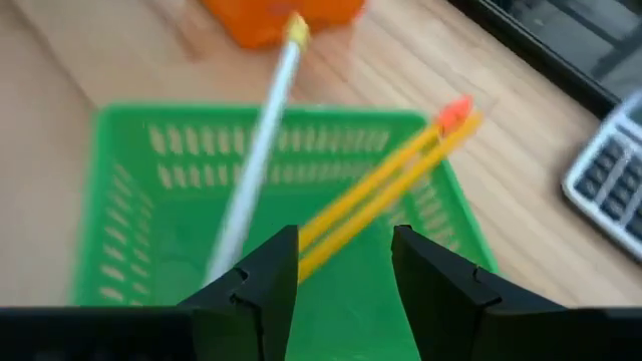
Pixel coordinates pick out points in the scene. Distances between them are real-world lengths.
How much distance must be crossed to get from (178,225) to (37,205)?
64 mm

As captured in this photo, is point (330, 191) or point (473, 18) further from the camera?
point (473, 18)

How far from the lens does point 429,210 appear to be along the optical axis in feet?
0.557

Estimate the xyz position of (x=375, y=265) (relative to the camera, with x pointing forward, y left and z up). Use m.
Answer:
(0.183, -0.031, -0.047)

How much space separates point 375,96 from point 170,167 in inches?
6.56

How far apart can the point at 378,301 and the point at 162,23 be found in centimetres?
24.4

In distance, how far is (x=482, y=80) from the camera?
1.031 ft

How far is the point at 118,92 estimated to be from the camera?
0.649 feet

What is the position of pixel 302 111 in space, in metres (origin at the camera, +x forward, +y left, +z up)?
(0.155, 0.009, 0.033)

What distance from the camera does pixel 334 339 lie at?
0.157 metres

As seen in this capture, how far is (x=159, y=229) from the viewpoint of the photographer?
16.3 centimetres

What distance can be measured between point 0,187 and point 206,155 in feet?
0.323

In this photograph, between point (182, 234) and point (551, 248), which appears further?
point (551, 248)

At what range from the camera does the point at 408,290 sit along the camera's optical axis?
91mm

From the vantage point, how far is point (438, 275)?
74 millimetres

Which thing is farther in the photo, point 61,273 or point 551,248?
point 551,248

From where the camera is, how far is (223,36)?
249 mm

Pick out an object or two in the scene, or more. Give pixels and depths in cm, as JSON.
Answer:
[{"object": "green bin", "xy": [131, 217], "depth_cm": 14.3}]
